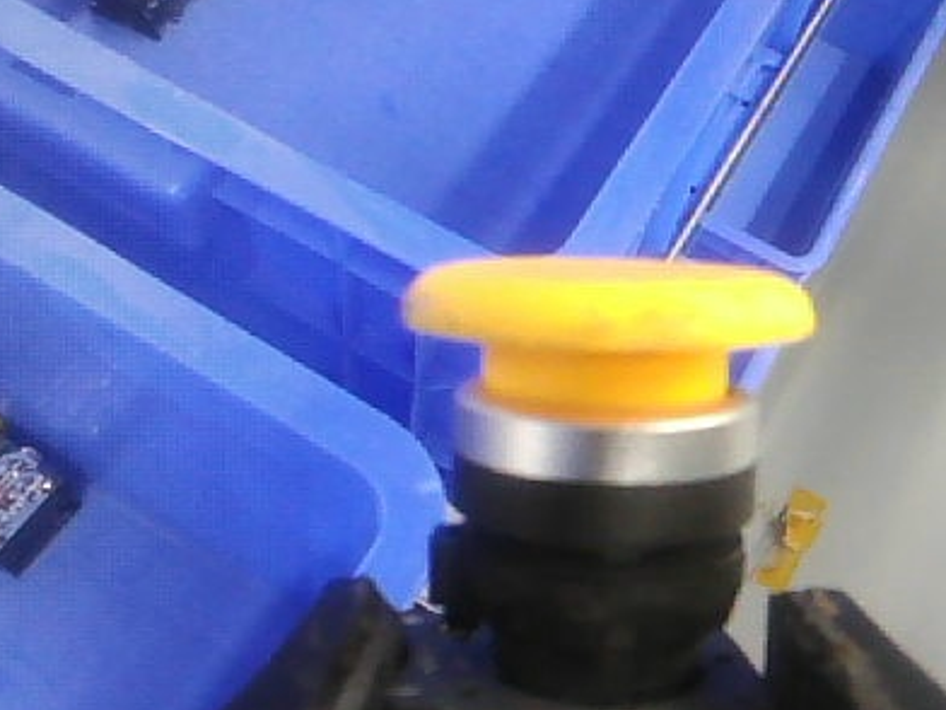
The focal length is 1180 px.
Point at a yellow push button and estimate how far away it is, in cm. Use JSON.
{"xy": [587, 336], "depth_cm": 9.2}
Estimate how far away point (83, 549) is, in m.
0.410
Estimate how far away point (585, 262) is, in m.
0.104
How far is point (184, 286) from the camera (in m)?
0.373
